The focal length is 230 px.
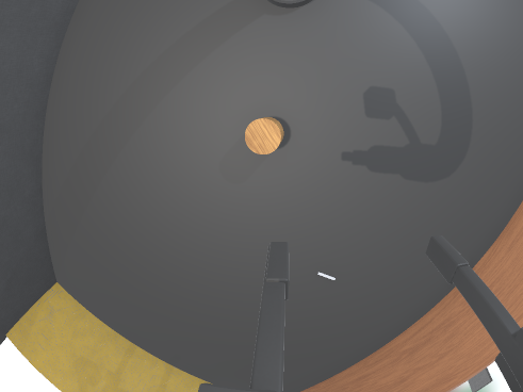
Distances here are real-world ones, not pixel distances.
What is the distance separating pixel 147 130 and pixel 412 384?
2.561ft

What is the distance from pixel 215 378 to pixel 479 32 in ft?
4.197

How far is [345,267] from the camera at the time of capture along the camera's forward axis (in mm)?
406

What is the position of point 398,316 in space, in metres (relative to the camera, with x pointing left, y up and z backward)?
(-0.328, -0.295, -0.438)

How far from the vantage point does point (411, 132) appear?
0.971 feet

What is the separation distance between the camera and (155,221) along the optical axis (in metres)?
0.442

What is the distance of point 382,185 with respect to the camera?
33.7cm

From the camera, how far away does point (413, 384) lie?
321mm

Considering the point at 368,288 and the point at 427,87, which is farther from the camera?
the point at 368,288

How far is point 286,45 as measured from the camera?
0.285 meters

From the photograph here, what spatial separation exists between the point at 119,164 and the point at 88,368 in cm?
82.0

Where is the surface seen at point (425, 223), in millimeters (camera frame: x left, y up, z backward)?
(-298, -53, -345)

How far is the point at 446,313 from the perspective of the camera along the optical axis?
369 millimetres

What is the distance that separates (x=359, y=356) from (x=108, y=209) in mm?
779

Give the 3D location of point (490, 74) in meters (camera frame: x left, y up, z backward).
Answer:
(-0.396, 0.217, -0.217)

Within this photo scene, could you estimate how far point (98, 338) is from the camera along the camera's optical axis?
0.660 meters

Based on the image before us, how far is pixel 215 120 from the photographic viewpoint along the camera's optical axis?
34.6 cm

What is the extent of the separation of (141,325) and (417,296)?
830mm

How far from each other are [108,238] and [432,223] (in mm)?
729
